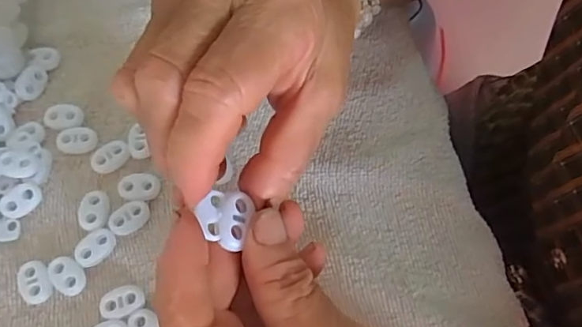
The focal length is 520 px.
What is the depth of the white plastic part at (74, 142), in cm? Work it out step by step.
Endpoints: (55, 140), (98, 140)
True span ≈ 2.4 cm
Apparent span = 98 − 55 = 43 px
Distance from the camera = focal length × true span / apparent span = 520 × 2.4 / 43 = 29.0 cm
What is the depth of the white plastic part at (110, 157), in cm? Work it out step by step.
Endpoints: (90, 165), (128, 148)
True span ≈ 2.3 cm
Apparent span = √((128 − 90)² + (165 − 148)²) = 42 px
Distance from the camera = focal length × true span / apparent span = 520 × 2.3 / 42 = 28.5 cm
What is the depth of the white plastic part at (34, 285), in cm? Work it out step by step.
Endpoints: (34, 260), (34, 305)
True span ≈ 2.3 cm
Apparent span = 305 − 260 = 45 px
Distance from the camera = focal length × true span / apparent span = 520 × 2.3 / 45 = 26.6 cm
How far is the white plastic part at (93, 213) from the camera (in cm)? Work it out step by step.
Endpoints: (92, 190), (92, 230)
True span ≈ 2.2 cm
Apparent span = 230 − 190 = 40 px
Distance from the camera = focal length × true span / apparent span = 520 × 2.2 / 40 = 28.6 cm
